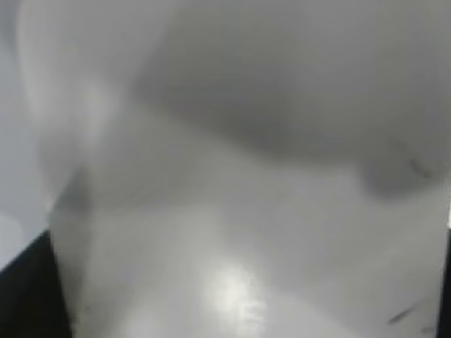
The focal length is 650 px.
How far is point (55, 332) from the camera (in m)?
0.10
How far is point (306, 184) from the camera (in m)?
0.10
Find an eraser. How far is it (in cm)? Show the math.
Location: (248, 182)
Edges: (60, 199), (449, 199)
Span in the image = 449 - 60 = 389 px
Real span ≈ 5.7 cm
Distance from the camera = focal length * real span / span in the image = 650 * 5.7 / 389 = 9.5 cm
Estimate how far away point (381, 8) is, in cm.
8.6
